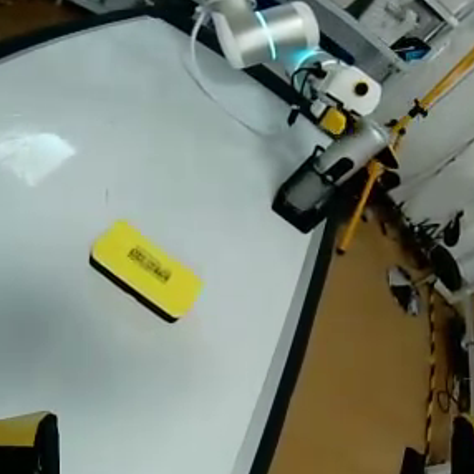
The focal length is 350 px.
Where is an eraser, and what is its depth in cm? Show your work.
Location: (148, 272)
Edges: (100, 236), (193, 306)
Size in pixels = sqrt((193 - 100)**2 + (306 - 236)**2) = 116 px
True size ~ 11.2 cm
Distance = focal length * true size / size in pixels = 350 * 11.2 / 116 = 33.8 cm
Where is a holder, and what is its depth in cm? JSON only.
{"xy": [302, 194], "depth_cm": 48.6}
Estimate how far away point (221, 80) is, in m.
0.646
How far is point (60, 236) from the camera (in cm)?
31.1
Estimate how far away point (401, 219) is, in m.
2.705
